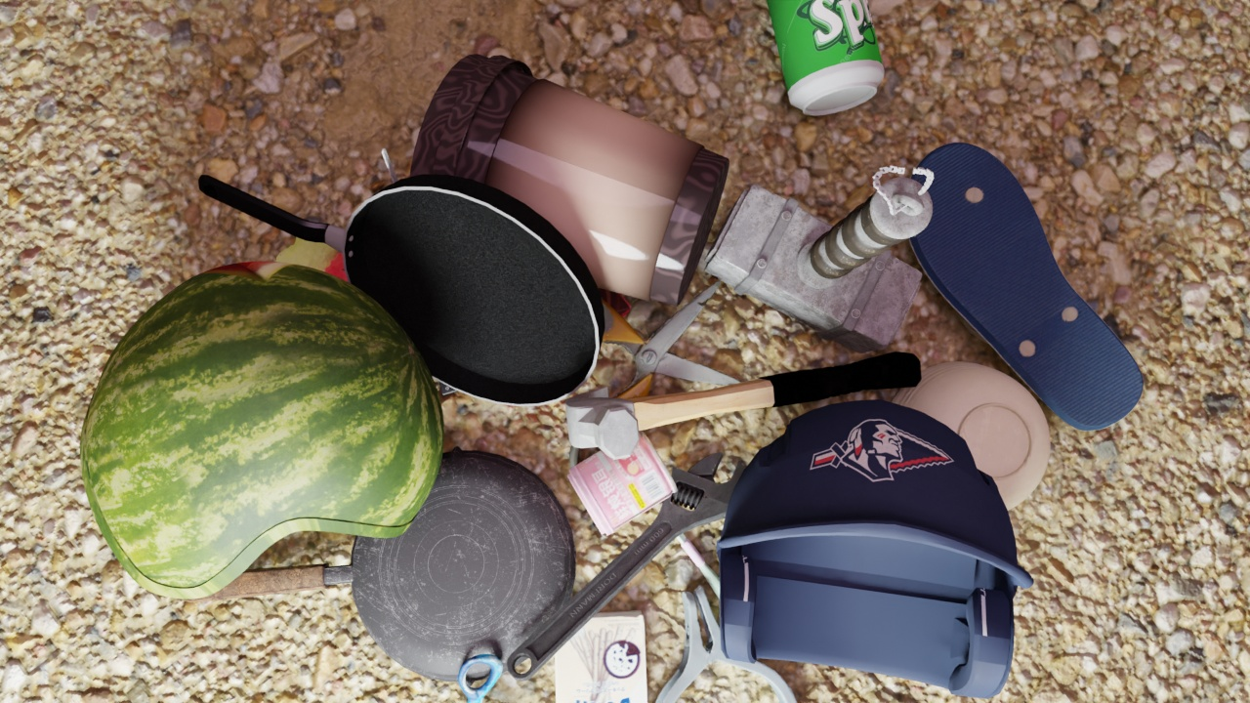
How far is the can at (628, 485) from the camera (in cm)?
78.3
